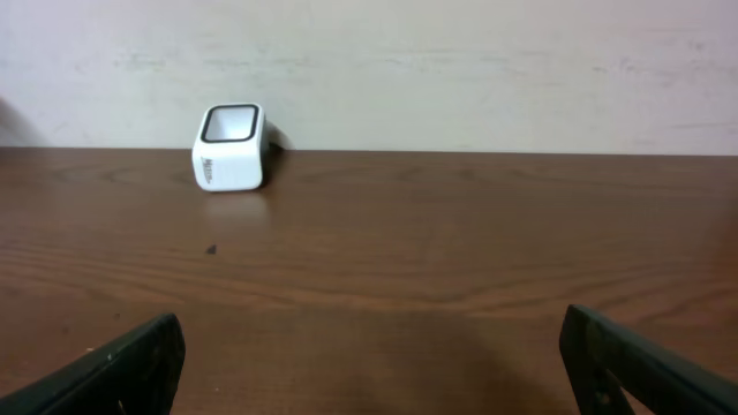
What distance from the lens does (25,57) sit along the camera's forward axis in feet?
1.883

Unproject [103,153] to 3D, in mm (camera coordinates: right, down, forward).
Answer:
(-439, -87, 620)

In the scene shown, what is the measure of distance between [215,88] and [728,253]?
0.675m

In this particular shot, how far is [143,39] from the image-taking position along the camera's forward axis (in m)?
0.547

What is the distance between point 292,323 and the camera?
0.307 m

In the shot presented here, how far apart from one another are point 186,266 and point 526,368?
316mm

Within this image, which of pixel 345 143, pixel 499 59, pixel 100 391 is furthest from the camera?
pixel 345 143

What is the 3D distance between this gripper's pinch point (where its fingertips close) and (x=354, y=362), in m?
0.197

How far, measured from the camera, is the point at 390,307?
0.321 metres

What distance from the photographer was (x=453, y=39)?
0.517 m

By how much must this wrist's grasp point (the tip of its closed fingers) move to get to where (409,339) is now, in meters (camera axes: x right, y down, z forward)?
(0.035, 0.070, 0.197)

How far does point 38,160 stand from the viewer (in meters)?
0.601

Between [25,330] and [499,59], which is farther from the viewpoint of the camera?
[499,59]

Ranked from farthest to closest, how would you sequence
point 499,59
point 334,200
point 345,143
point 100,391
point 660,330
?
1. point 345,143
2. point 499,59
3. point 334,200
4. point 660,330
5. point 100,391

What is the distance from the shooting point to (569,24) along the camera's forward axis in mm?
497

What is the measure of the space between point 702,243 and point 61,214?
0.735 m

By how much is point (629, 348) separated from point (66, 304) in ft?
1.344

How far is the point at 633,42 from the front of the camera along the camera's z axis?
0.503m

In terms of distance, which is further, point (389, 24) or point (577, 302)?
point (389, 24)

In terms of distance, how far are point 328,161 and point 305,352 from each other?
345 mm

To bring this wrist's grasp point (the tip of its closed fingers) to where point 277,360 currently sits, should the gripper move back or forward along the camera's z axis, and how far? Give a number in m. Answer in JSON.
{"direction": "forward", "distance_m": 0.182}

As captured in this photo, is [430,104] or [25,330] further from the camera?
[430,104]

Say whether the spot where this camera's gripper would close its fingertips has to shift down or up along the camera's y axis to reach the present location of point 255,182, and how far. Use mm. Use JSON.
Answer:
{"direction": "up", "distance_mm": 65}

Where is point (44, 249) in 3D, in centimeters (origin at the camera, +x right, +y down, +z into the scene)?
(-34.4, 4.7, 39.7)

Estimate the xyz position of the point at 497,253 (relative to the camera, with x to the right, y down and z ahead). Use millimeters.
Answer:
(135, 48, 382)

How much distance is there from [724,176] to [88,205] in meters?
0.860

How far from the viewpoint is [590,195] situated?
0.480 metres
